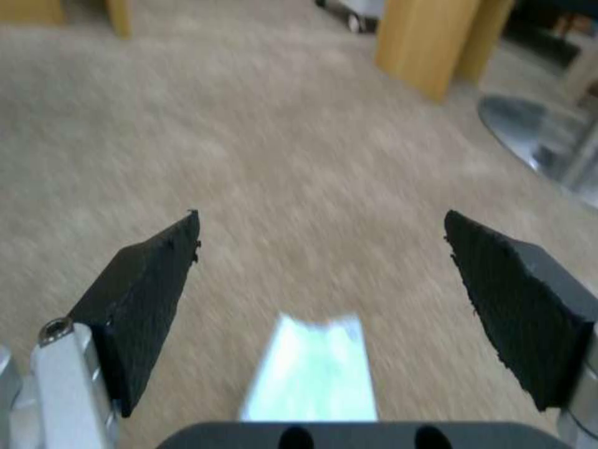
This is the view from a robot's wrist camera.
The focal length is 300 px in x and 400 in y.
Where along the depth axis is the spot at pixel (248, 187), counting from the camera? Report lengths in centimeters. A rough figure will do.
Maybe 43cm.
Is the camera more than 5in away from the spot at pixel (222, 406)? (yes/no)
yes
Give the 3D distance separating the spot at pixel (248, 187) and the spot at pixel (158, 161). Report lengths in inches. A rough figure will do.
About 5in, straight-line.
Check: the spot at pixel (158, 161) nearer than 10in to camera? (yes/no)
no
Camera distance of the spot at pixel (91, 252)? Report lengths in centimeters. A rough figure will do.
Close to 33cm.
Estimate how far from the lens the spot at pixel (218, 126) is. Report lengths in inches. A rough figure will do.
The spot at pixel (218, 126) sits about 20in away.
